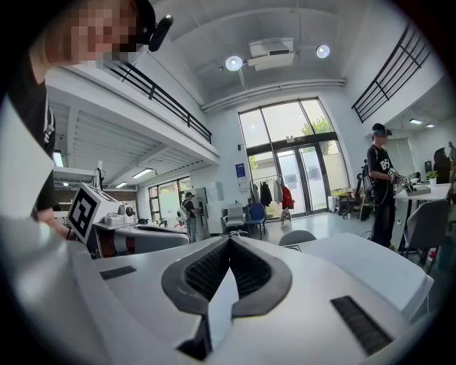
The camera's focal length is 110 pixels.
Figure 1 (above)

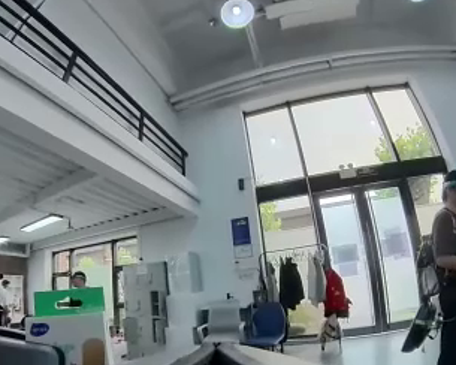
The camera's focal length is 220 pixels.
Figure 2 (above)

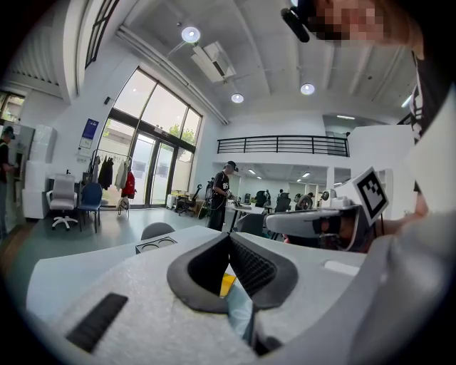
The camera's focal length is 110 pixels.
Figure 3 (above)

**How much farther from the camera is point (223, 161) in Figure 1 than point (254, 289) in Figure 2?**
2.2 feet

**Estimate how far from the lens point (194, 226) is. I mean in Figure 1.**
10.8 feet

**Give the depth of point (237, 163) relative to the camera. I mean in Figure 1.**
12.3 feet

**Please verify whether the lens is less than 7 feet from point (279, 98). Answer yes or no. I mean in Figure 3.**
no

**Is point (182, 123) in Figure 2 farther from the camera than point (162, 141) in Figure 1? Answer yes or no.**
yes

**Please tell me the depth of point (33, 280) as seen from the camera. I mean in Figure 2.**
15.3 feet

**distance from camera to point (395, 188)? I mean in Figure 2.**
11.6 feet

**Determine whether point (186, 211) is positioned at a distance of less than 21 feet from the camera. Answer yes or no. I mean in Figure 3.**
yes

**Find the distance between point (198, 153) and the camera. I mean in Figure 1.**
9.2 feet

